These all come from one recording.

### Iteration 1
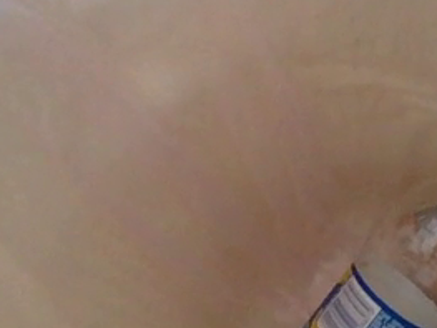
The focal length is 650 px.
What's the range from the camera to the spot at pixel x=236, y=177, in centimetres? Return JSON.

{"value_cm": 34.0}

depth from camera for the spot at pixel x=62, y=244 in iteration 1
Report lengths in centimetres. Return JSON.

{"value_cm": 25.0}


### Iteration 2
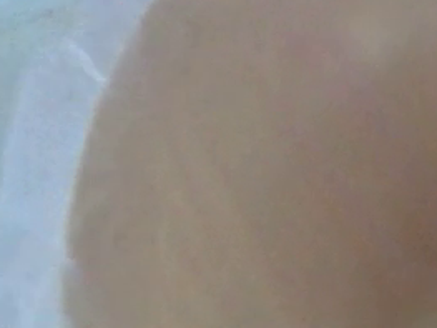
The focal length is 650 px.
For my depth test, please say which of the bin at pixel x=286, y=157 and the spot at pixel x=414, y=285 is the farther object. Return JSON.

{"value": "spot at pixel x=414, y=285"}


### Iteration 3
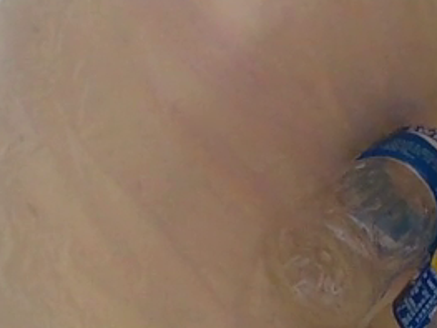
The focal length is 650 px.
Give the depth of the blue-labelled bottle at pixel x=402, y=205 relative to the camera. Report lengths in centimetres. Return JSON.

{"value_cm": 33.0}

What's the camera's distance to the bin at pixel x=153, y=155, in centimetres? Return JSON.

{"value_cm": 24.4}


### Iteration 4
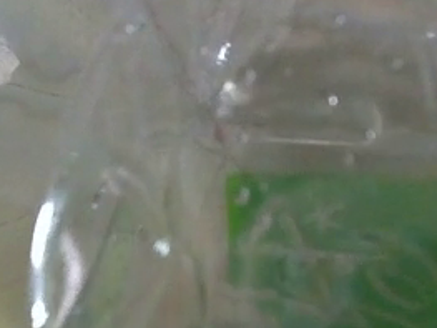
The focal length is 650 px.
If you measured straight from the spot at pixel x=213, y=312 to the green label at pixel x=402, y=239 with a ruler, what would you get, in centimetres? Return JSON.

{"value_cm": 2.6}


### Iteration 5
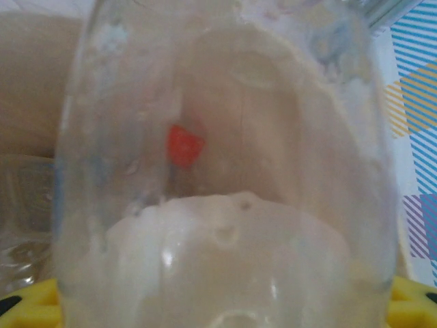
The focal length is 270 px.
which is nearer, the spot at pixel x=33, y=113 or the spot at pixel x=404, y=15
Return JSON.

{"value": "spot at pixel x=33, y=113"}

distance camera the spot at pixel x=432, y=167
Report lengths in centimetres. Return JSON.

{"value_cm": 35.4}

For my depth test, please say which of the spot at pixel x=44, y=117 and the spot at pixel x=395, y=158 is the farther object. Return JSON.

{"value": "spot at pixel x=395, y=158"}

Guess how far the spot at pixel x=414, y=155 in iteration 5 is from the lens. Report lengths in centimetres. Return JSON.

{"value_cm": 37.8}

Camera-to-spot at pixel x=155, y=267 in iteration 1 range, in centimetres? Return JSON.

{"value_cm": 31.5}

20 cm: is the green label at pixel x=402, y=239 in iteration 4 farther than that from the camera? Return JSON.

{"value": false}

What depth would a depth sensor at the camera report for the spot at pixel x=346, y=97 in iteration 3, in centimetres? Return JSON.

{"value_cm": 32.8}

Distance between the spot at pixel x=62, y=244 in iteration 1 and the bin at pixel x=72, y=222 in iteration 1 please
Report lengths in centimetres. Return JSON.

{"value_cm": 0.9}

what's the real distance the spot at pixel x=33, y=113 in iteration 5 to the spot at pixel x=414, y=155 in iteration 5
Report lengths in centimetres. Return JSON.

{"value_cm": 45.4}

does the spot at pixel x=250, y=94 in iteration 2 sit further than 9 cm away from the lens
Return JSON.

{"value": true}

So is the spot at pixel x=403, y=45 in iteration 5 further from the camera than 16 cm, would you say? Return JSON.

{"value": true}

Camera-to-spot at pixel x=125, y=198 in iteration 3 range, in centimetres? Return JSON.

{"value_cm": 23.0}

